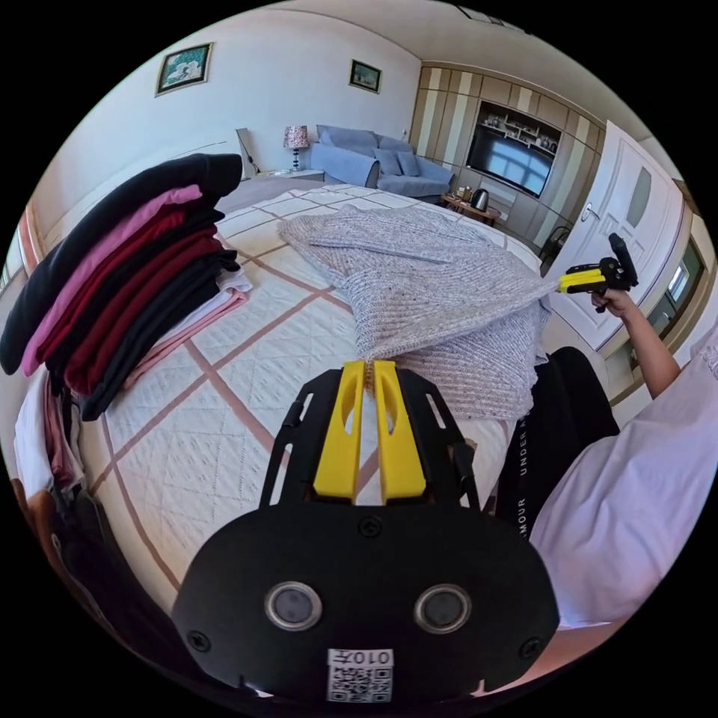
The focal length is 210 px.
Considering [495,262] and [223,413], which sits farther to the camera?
[495,262]

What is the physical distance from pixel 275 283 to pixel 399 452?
0.338 meters

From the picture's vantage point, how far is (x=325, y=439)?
0.255 feet

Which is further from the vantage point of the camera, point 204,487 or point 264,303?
point 264,303

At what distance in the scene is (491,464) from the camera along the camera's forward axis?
0.654 feet

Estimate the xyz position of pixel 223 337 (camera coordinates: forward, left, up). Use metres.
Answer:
(0.250, 0.189, 0.040)

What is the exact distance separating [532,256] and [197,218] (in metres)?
0.958

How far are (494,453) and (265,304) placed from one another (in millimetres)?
368

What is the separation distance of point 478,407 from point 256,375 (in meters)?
0.255

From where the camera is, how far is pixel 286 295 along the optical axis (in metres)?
0.302

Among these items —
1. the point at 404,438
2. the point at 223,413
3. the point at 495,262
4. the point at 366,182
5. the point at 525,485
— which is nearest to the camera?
the point at 404,438

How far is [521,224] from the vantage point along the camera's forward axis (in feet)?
7.536

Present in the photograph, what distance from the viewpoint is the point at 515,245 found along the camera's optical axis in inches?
22.87

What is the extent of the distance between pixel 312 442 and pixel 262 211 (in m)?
0.842

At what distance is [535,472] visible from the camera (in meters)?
0.272

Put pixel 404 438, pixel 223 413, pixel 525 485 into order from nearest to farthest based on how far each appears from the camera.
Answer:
pixel 404 438
pixel 223 413
pixel 525 485

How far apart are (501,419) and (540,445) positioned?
211 millimetres

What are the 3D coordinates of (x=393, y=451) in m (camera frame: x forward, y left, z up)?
(0.074, -0.012, -0.031)

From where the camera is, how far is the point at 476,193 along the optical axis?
1542 mm

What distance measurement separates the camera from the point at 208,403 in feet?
0.640

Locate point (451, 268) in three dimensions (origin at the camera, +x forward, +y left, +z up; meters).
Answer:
(0.349, -0.169, 0.183)

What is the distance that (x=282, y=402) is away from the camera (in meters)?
0.204

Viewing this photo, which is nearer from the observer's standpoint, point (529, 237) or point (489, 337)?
point (489, 337)
